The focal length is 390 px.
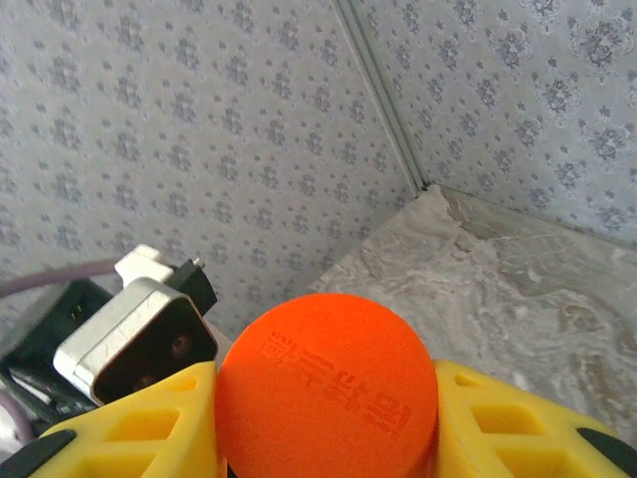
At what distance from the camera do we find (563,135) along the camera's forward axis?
53.9 centimetres

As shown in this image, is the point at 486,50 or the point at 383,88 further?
the point at 383,88

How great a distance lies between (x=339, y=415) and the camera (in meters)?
0.078

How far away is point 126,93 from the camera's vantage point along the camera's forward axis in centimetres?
62.4

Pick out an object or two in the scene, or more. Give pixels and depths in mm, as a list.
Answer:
- orange cap [327,382]: 83 mm

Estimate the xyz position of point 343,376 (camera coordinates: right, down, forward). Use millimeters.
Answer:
(5, 29, 83)

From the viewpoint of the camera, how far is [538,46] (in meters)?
0.482

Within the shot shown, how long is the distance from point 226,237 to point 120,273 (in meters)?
0.628

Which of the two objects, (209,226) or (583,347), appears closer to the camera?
(583,347)

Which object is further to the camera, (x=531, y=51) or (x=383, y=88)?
(x=383, y=88)

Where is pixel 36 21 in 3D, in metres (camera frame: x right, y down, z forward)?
(-0.402, -0.309, 0.547)

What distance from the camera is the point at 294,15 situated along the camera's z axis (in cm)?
69.6

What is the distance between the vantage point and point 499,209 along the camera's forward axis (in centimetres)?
73.2

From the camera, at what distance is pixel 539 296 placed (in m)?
0.565

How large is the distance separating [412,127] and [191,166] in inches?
18.43

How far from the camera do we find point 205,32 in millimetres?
644

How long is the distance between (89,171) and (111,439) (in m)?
0.679

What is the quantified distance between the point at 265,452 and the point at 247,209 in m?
0.729
